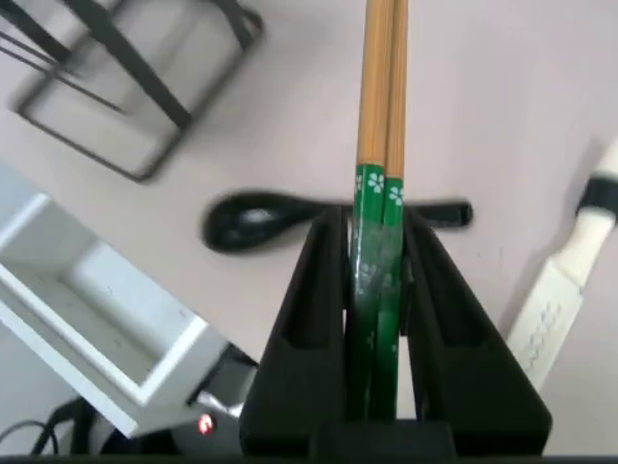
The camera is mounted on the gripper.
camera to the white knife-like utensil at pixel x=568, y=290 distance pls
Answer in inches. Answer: Approximately 8.9 in.
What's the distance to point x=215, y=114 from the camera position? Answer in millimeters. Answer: Approximately 300 mm.
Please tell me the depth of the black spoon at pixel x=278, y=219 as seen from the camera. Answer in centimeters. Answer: 24.3 cm from the camera.
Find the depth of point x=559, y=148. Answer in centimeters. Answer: Roughly 26.6 cm from the viewpoint.
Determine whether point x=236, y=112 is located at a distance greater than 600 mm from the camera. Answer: No
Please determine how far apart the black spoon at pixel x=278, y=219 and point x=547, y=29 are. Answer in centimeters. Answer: They're about 24.7 cm apart.
